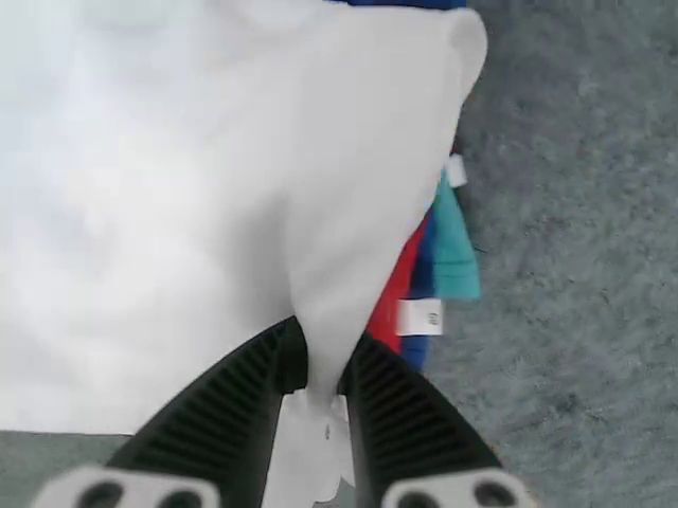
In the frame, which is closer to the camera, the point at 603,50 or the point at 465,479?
the point at 465,479

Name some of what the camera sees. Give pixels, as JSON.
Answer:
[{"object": "white shirt", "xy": [192, 192]}]

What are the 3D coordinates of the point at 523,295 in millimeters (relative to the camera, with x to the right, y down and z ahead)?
(92, 22, 253)

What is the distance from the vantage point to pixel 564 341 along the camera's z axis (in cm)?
25.9

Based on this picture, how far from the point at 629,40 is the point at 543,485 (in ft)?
0.79

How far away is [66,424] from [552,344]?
0.803 feet

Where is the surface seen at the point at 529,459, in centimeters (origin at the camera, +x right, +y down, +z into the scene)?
(10.1, 11.5, 26.9)

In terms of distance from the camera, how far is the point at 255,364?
0.360 ft

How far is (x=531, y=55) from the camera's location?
0.768ft

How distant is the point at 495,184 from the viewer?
9.55 inches

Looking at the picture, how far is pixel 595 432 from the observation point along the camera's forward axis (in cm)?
26.9

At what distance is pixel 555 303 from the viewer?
10.04 inches

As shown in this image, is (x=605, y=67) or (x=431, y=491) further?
(x=605, y=67)

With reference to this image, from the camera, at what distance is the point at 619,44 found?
236 millimetres

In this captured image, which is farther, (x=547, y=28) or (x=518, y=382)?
(x=518, y=382)

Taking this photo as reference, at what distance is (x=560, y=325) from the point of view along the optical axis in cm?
25.7

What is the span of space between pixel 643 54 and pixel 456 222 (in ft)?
0.44

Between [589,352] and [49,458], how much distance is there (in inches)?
11.49
